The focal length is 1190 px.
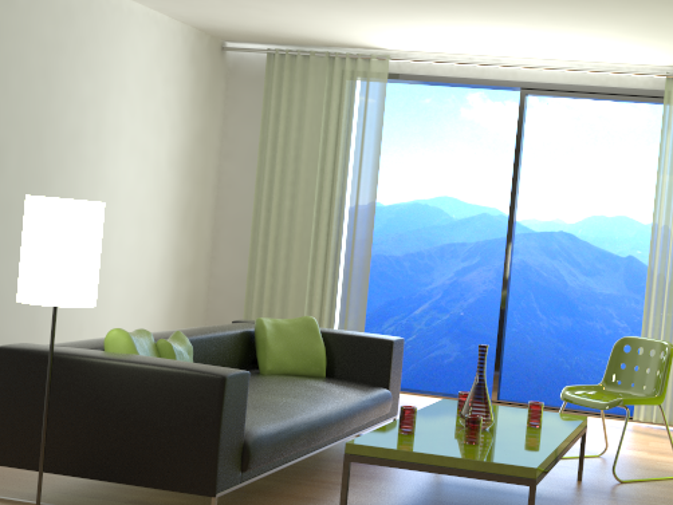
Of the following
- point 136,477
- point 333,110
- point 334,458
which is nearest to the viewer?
point 136,477

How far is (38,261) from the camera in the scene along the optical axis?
449 cm

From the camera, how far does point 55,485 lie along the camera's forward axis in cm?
534

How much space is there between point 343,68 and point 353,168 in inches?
30.8

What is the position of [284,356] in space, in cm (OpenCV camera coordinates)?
(-29, 59, 677)

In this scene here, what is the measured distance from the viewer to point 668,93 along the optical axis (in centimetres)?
852

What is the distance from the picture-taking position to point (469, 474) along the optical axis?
4777 millimetres

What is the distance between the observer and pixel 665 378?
6538mm

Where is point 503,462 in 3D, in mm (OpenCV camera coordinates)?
(672, 850, 4749)

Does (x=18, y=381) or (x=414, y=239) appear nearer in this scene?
(x=18, y=381)

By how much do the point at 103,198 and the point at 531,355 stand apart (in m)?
8.17

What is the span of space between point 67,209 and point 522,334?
11199 mm

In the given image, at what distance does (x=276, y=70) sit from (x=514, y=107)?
20.6ft

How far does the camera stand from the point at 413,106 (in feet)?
49.8

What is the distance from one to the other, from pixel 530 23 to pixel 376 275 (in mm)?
7956

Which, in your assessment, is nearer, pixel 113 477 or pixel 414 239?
pixel 113 477

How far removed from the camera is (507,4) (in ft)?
22.8

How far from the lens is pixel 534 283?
15.1 meters

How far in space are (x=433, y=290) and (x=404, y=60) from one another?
21.1 feet

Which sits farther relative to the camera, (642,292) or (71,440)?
(642,292)

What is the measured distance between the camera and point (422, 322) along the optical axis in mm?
15245

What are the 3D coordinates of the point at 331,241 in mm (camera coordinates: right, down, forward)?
(-31, -83, 9305)

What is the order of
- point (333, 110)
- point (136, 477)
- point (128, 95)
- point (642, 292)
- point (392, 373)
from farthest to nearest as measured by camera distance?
point (642, 292) → point (333, 110) → point (128, 95) → point (392, 373) → point (136, 477)
